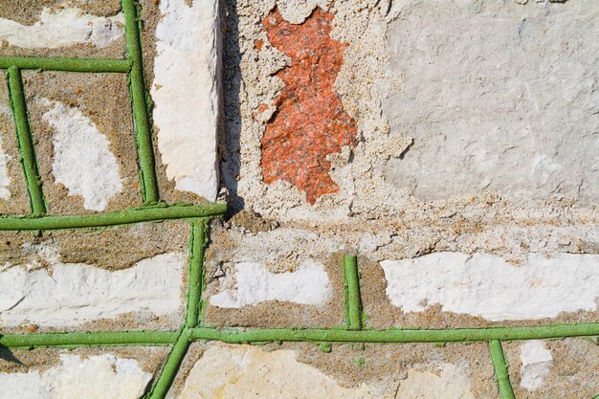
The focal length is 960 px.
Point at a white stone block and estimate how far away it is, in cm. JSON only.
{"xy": [81, 156], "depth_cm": 120.3}
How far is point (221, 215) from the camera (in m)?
1.22
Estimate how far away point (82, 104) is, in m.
1.20
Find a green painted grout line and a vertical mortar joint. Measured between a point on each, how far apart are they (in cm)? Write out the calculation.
Green painted grout line: pixel (26, 140), depth ~ 119.0 cm
Vertical mortar joint: pixel (352, 293), depth ~ 121.7 cm
Difference in the image plane ~ 44.8 cm
Depth difference = 121.7 - 119.0 = 2.7 cm
Straight-line distance = sqrt(difference in the image plane**2 + depth difference**2) = sqrt(44.8**2 + 2.7**2) = 44.9 cm
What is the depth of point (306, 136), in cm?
124.9
